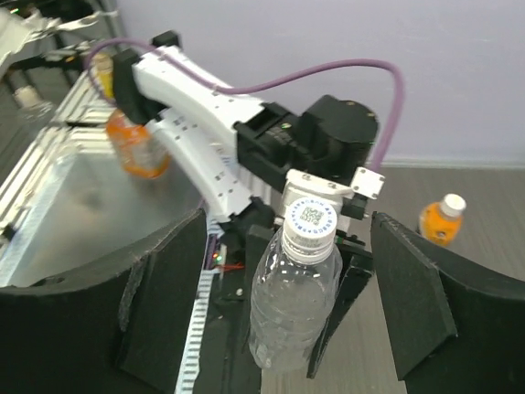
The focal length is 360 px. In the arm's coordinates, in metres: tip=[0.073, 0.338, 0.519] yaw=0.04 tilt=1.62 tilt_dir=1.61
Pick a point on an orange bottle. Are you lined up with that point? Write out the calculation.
Orange bottle: pixel (442, 218)
Going straight down, the gripper lands at: (279, 325)
Error right in the image: about 0.240 m
Error up in the image: about 0.227 m
Image right, in the arm's axes = (cos(yaw), sin(yaw)) = (cos(0.04), sin(0.04)) = (0.999, 0.040)
Image up, in the arm's axes = (-sin(yaw), cos(yaw)) = (-0.040, 0.999)
Move = error right * image right + error up * image up = 0.240 * (0.999, 0.040) + 0.227 * (-0.040, 0.999) = (0.231, 0.236) m
New position = tip + move = (0.073, 0.338) + (0.231, 0.236) = (0.304, 0.574) m
Length of the move = sqrt(0.231^2 + 0.236^2) = 0.330 m
Lined up (within 0.02 m)? 0.330 >= 0.02, so no
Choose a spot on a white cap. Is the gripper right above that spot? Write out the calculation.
White cap: pixel (309, 225)
Going straight down, the gripper lands at: (279, 325)
Error right in the image: about 0.014 m
Error up in the image: about 0.021 m
Image right, in the arm's axes = (cos(yaw), sin(yaw)) = (cos(0.04), sin(0.04)) = (0.999, 0.040)
Image up, in the arm's axes = (-sin(yaw), cos(yaw)) = (-0.040, 0.999)
Move = error right * image right + error up * image up = 0.014 * (0.999, 0.040) + 0.021 * (-0.040, 0.999) = (0.013, 0.022) m
New position = tip + move = (0.073, 0.338) + (0.013, 0.022) = (0.086, 0.360) m
Length of the move = sqrt(0.013^2 + 0.022^2) = 0.026 m
Lined up (within 0.02 m)? 0.026 >= 0.02, so no
